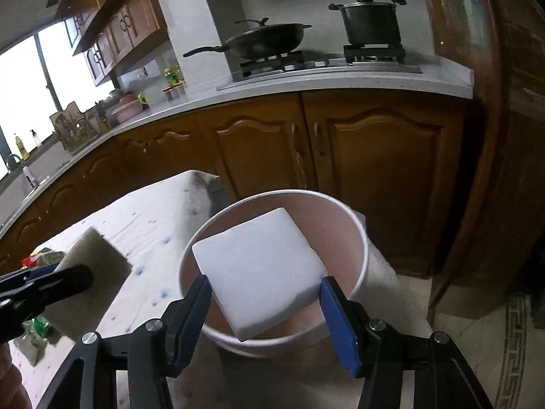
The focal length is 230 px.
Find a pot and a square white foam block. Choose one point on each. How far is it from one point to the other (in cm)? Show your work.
Pot: at (263, 41), depth ≈ 67.8 cm
Square white foam block: at (263, 271), depth ≈ 11.4 cm
Difference across the image ≈ 67.8 cm
Depth difference = 67.8 - 11.4 = 56.4 cm
Total distance = √(difference across the image² + depth difference²) = √(67.8² + 56.4²) = 88.2 cm
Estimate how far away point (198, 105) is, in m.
0.752
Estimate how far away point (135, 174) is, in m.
1.377
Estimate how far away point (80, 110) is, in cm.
137.0
